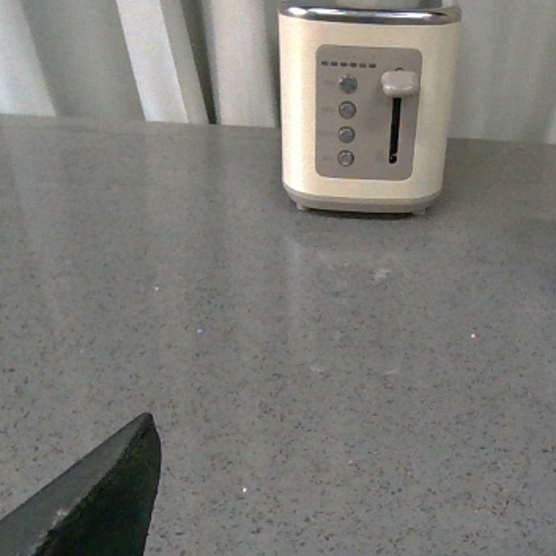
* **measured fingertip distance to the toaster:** 0.449 m
